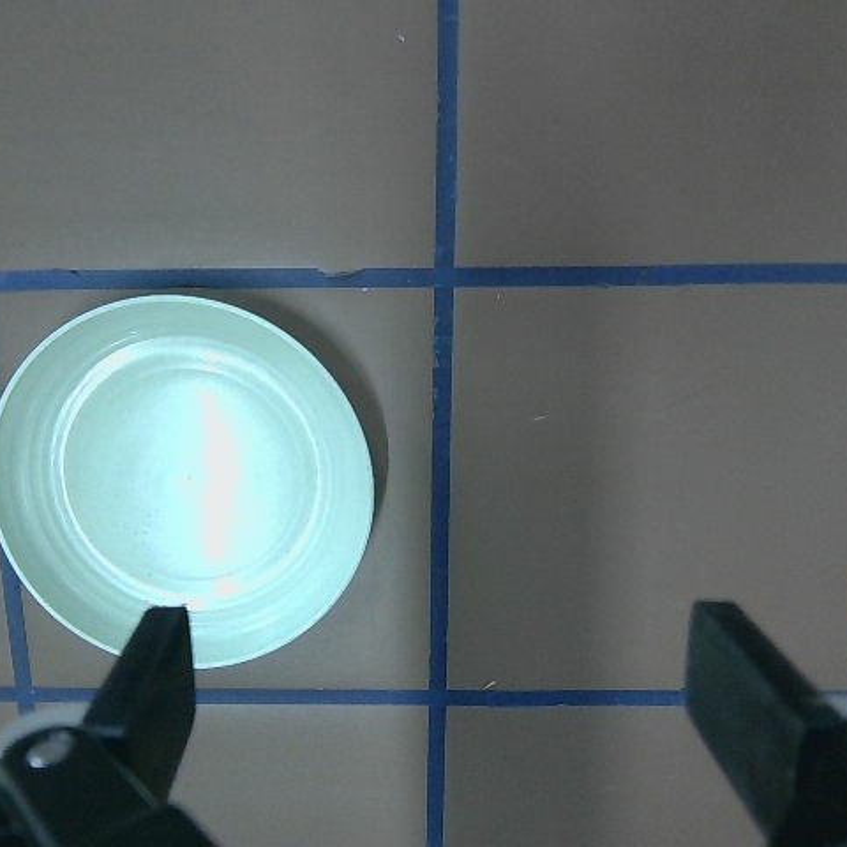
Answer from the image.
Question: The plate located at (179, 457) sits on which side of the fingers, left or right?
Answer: left

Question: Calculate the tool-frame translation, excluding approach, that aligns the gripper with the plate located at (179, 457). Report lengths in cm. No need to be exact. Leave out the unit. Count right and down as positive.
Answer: (-12, 4)

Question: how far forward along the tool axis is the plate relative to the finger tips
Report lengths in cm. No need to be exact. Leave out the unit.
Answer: 27

